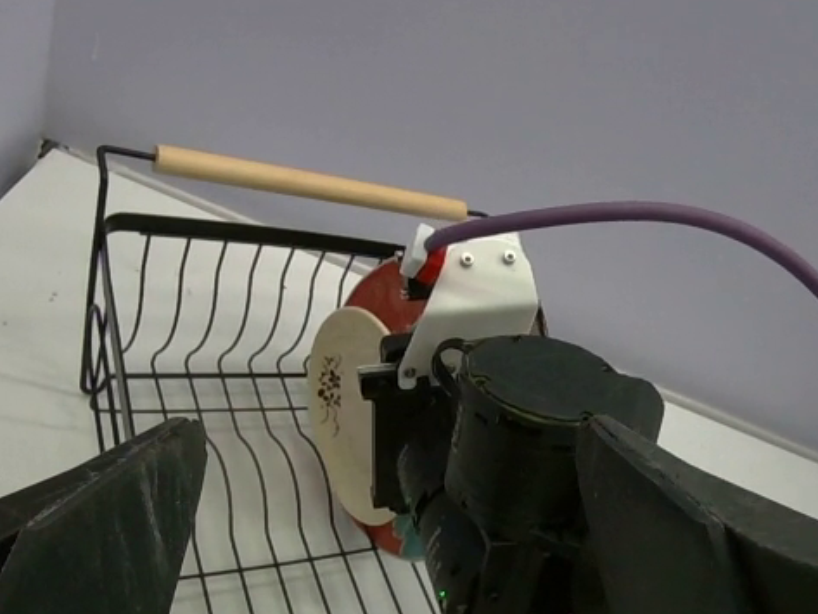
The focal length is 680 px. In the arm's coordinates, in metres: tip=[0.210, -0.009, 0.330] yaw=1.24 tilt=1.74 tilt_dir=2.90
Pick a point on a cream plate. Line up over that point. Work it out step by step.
Cream plate: pixel (339, 409)
Spot straight below the gripper: below the image
Error right in the image ≈ 0.058 m
Error up in the image ≈ 0.258 m
Image right, in the arm's axes = (cos(yaw), sin(yaw)) = (cos(1.24), sin(1.24)) = (0.325, 0.946)
Image up, in the arm's axes = (-sin(yaw), cos(yaw)) = (-0.946, 0.325)
Move = error right × image right + error up × image up = 0.058 × (0.325, 0.946) + 0.258 × (-0.946, 0.325) = (-0.225, 0.139) m
Goal = tip + move = (0.210, -0.009) + (-0.225, 0.139) = (-0.015, 0.130) m
Distance to move = √((-0.225)² + 0.139²) = 0.264 m
Lined up to begin with (within 0.02 m)? 0.264 ≥ 0.02, so no
